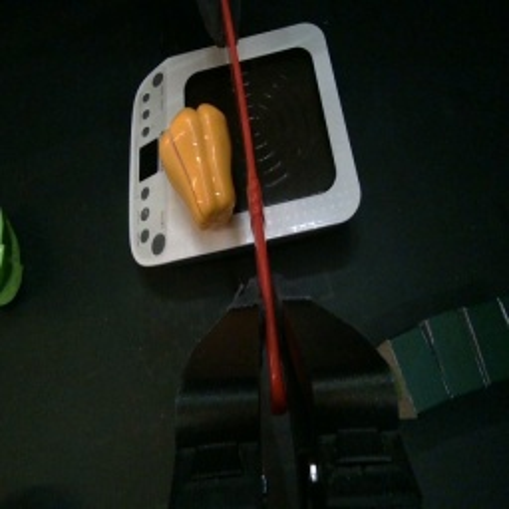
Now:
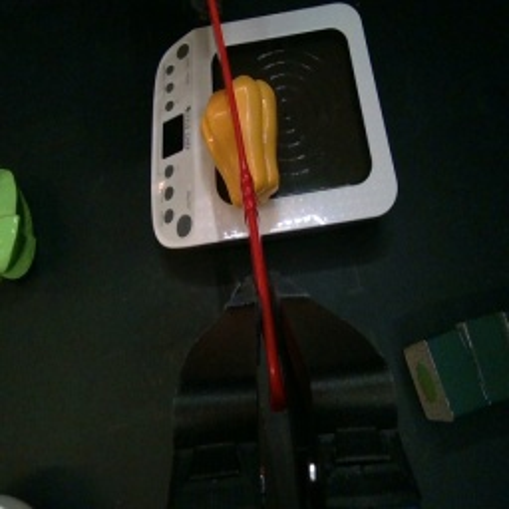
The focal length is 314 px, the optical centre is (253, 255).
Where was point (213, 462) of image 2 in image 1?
on the gripper
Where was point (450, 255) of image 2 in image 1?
[418, 256]
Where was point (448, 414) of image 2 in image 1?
[412, 411]
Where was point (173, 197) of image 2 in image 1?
[149, 217]
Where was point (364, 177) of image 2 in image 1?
[329, 186]
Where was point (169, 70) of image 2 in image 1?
[146, 98]
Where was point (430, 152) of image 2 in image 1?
[397, 157]
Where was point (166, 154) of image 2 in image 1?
[142, 177]
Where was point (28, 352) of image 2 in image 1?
[14, 376]
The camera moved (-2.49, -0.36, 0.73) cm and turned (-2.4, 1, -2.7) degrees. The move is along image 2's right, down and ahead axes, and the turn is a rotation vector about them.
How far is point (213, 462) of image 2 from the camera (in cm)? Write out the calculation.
Match in image 1: it moves with the camera, so can't triangulate
Depth ≈ 6.6 cm
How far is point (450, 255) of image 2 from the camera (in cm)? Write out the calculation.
Match in image 1: (418, 256)
Lens distortion: small
Without the rotation = (418, 256) rotated by (2.4, -1, 2.7) degrees = (411, 250)
Shift in x = 411 − 450 = -39 px
Pixels from centre = 411 − 253 = 158 px
Depth = (focal length × move right − pixels from centre × move ahead) ÷ shift = (314 × (-2.49) − 158 × 0.73) ÷ (-39) = (-781.86 − 115.34) ÷ (-39) = -897.2 ÷ (-39) = 23.0 cm
